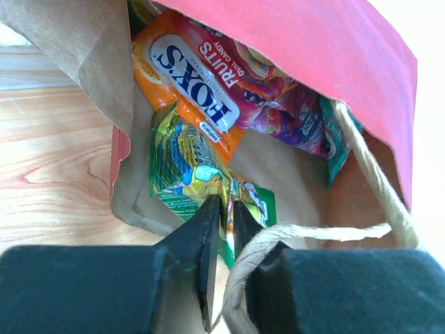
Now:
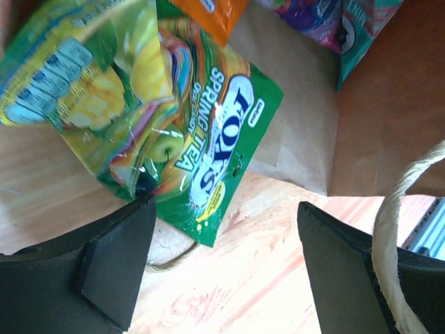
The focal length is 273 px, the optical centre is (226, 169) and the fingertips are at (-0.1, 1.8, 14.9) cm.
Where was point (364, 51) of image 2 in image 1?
[343, 160]
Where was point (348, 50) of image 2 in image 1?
[332, 157]
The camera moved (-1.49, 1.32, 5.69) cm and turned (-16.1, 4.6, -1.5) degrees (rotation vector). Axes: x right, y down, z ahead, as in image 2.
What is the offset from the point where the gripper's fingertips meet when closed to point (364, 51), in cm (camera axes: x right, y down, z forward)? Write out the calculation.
Same point in image 1: (343, 160)
Lens distortion: small
With the camera's turn undone = (343, 160) rotated by (16.1, -4.6, 1.5) degrees = (324, 85)
Shift in x = 324 - 364 = -40 px
Pixels from centre = 324 - 226 = 98 px
Depth = (focal length * move right - pixels from centre * move ahead) / shift = (273 * (-1.49) - 98 * 5.69) / (-40) = (-406.77 - 557.62) / (-40) = -964.39 / (-40) = 24.1 cm
Right of the camera ~ 12.4 cm
Down from the camera ~ -10.6 cm
From the fingertips = (right, down, depth) - fingertips = (12.4, -10.6, 24.1) - (-0.1, 1.8, 14.9) = (12.5, -12.4, 9.2) cm
Between the fingers? no
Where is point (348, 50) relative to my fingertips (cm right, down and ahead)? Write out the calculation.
Same point in image 1: (332, 157)
Lens distortion: small
With the camera's turn undone = (332, 157) rotated by (16.1, -4.6, 1.5) degrees = (313, 81)
Shift in x = 313 - 348 = -35 px
Pixels from centre = 313 - 226 = 87 px
Depth = (focal length * move right - pixels from centre * move ahead) / shift = (273 * (-1.49) - 87 * 5.69) / (-35) = (-406.77 - 495.03) / (-35) = -901.8 / (-35) = 25.8 cm
Right of the camera ~ 11.6 cm
Down from the camera ~ -11.4 cm
From the fingertips = (right, down, depth) - fingertips = (11.6, -11.4, 25.8) - (-0.1, 1.8, 14.9) = (11.7, -13.2, 10.9) cm
Between the fingers? no
